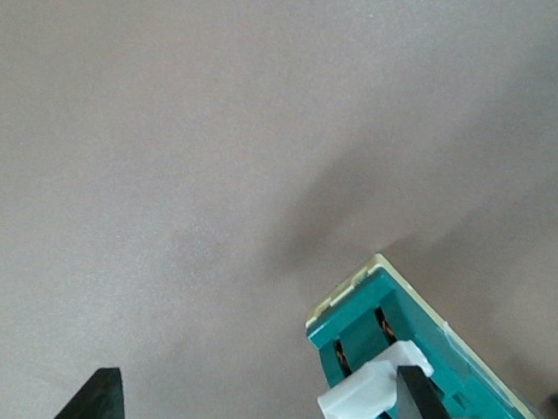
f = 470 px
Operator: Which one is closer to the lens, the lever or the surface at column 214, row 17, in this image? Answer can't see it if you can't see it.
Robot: the lever
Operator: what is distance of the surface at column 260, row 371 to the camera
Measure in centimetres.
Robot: 23.0 cm
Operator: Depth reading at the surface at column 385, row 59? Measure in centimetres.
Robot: 19.1 cm
